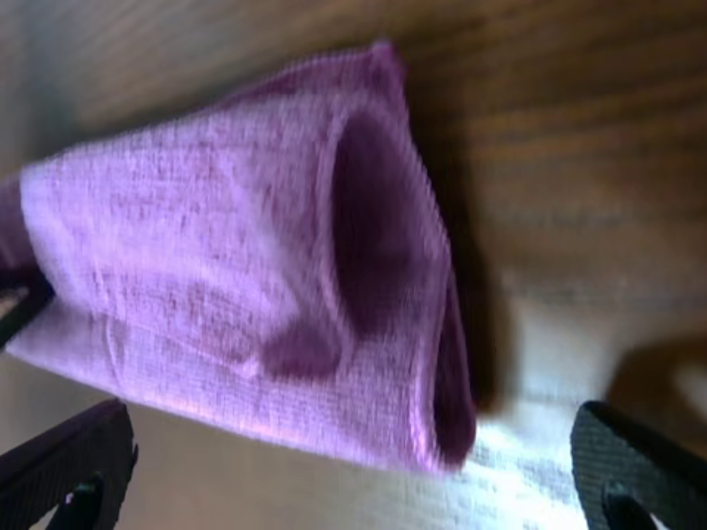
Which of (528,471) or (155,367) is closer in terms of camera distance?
(528,471)

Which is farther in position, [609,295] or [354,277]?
[354,277]

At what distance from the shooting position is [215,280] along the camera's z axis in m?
0.14

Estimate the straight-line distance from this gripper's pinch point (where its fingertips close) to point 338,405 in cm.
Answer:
2.8

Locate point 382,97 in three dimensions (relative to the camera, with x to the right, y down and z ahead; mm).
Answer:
(7, -38, 108)

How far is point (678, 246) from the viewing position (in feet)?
0.29

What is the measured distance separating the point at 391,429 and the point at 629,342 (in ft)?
0.18

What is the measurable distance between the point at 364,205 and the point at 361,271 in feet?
0.06

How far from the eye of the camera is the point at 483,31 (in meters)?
0.10

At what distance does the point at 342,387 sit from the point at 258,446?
7.4cm

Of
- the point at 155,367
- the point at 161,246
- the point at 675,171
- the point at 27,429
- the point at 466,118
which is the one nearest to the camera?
the point at 675,171

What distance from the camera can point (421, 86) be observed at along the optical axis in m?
0.11

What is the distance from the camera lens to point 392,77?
112 mm

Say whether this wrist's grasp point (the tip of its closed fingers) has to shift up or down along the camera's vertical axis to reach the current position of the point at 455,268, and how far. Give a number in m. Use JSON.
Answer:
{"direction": "up", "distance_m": 0.034}

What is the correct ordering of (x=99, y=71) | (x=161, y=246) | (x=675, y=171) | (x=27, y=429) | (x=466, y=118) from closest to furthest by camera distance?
1. (x=675, y=171)
2. (x=466, y=118)
3. (x=161, y=246)
4. (x=99, y=71)
5. (x=27, y=429)

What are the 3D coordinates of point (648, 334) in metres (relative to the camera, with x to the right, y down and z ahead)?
(0.057, 0.014, 0.093)

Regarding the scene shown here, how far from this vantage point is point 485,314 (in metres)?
0.11

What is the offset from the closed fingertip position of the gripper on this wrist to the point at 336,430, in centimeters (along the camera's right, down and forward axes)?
(-0.3, 0.8, 2.9)

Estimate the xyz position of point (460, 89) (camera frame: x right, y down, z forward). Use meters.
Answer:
(0.024, -0.040, 0.109)

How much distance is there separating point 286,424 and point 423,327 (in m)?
0.05

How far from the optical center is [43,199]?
19.7 centimetres

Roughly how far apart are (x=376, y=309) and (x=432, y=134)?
4.4 cm

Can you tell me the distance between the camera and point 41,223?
8.15 inches

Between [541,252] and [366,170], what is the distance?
4.3cm

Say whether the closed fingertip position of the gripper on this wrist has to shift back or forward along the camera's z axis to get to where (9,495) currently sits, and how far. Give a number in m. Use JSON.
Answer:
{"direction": "back", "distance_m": 0.029}

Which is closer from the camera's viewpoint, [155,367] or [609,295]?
[609,295]

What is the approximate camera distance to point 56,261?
0.22 metres
